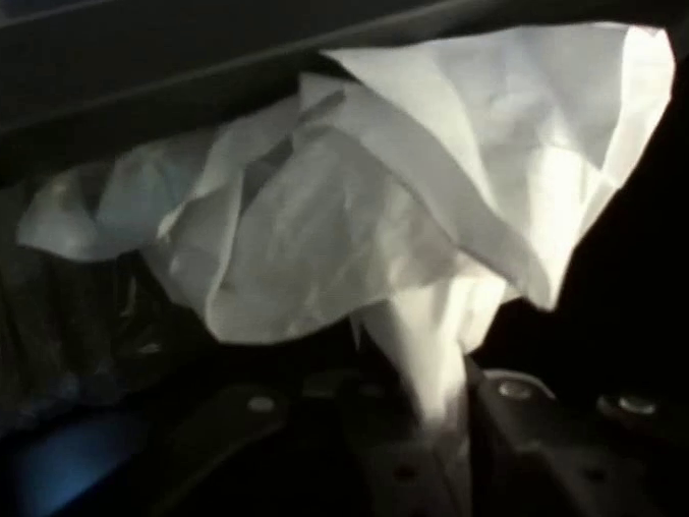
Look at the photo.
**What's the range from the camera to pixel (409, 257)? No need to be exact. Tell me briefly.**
About 135 millimetres from the camera.

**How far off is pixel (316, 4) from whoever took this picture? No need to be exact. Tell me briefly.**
It's about 136 millimetres away.

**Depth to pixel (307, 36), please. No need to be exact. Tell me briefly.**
Approximately 133 millimetres.

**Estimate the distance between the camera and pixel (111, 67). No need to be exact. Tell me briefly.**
Pixel (111, 67) sits about 120 millimetres away.

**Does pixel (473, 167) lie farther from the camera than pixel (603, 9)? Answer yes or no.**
No.

